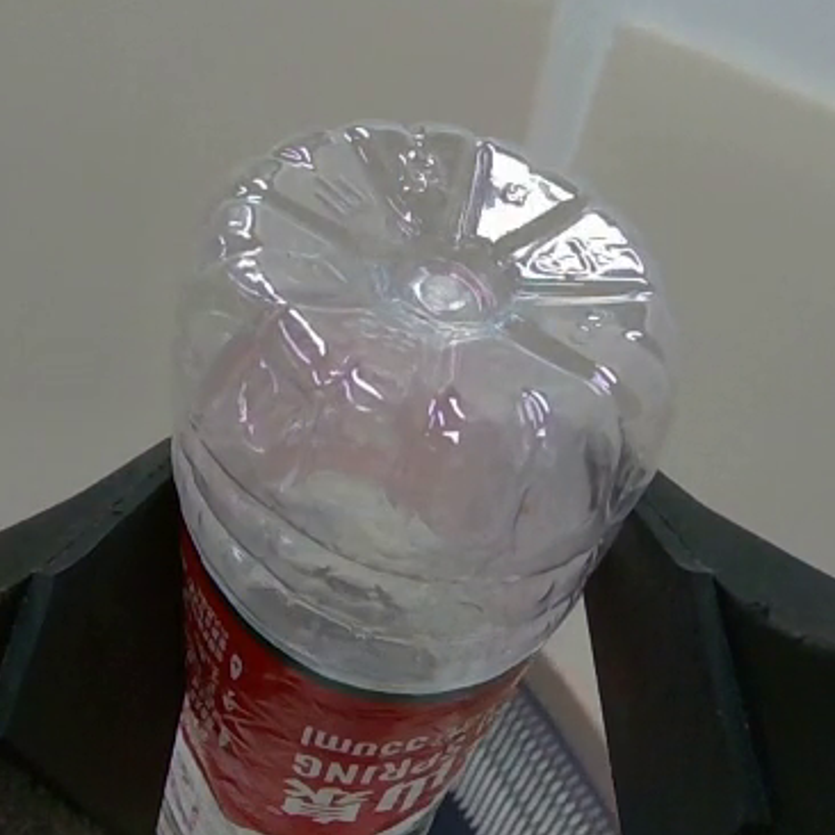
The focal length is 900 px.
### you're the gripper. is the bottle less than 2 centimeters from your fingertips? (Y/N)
N

